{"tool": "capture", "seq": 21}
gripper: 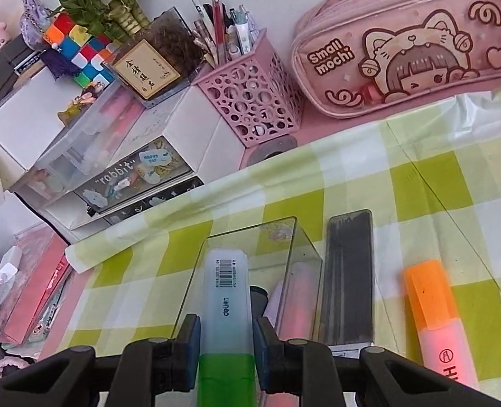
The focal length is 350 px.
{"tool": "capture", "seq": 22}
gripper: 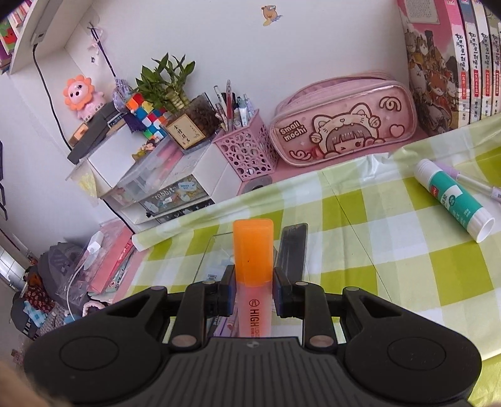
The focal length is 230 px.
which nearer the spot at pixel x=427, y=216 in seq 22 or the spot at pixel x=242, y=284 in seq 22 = the spot at pixel x=242, y=284 in seq 22
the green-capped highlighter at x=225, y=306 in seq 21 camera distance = 13.7 cm
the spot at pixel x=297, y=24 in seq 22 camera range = 28.9 cm
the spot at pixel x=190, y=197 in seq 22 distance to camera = 37.3 cm
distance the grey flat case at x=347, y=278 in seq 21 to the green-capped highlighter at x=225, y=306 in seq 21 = 10.6 cm
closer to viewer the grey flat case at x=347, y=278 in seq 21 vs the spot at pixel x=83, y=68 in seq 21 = the grey flat case at x=347, y=278 in seq 21
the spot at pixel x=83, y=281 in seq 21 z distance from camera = 41.6 cm
